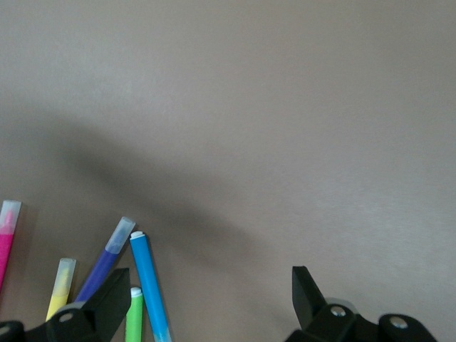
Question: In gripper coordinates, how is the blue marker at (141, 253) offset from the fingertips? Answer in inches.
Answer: 2.9 in left, 1.2 in down, 3.9 in forward

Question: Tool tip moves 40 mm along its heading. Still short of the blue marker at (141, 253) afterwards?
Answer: Yes

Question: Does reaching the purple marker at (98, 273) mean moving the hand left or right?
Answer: Left

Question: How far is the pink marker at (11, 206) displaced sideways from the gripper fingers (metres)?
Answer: 0.224 m left

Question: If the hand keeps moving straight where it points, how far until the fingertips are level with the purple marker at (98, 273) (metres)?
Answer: Around 0.102 m

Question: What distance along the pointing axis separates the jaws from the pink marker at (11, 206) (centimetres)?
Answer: Around 13.5 cm

